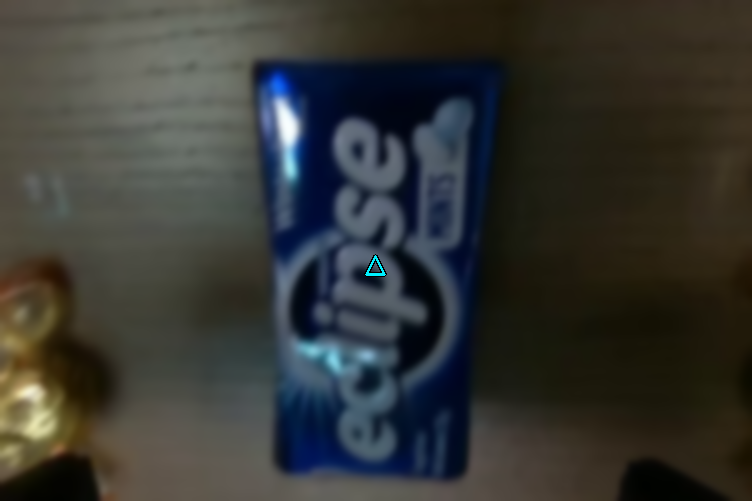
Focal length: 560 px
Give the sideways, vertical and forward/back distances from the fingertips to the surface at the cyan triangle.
0.2 centimeters right, 3.6 centimeters up and 0.5 centimeters forward, relative to the hand.
